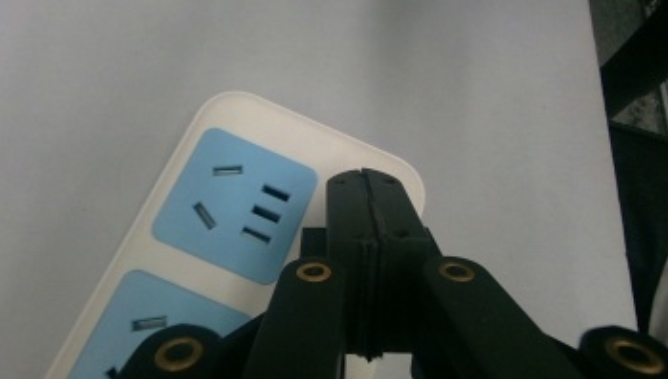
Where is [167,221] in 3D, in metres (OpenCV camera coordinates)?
(-0.042, 0.008, 0.104)

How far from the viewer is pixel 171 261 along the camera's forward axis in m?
0.101

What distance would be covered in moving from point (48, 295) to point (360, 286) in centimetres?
10.0

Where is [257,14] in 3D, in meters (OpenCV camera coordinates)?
(-0.030, -0.070, 0.162)

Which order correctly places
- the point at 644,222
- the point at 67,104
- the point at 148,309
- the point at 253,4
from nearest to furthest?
the point at 148,309
the point at 67,104
the point at 253,4
the point at 644,222

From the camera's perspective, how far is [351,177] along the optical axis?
114 mm

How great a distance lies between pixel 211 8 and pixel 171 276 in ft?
0.358

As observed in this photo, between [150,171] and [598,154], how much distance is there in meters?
0.174

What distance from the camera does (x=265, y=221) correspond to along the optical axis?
10.9 centimetres

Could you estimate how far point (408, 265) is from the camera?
7.4 centimetres

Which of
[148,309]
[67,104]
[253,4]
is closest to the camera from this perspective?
[148,309]

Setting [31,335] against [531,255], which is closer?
[31,335]

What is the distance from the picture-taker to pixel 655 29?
0.349 metres

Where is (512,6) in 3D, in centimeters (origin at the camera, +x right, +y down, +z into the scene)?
(8.1, -8.4, 18.9)

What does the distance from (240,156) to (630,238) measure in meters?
0.278

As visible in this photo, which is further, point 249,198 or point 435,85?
point 435,85

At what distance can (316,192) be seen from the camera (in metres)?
0.114

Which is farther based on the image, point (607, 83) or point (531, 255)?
point (607, 83)

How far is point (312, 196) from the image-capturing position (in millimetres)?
113

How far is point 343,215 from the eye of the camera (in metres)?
0.084

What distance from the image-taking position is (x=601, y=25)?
1.022 m

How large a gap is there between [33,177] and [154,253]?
6.1cm

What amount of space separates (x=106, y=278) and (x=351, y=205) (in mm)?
61
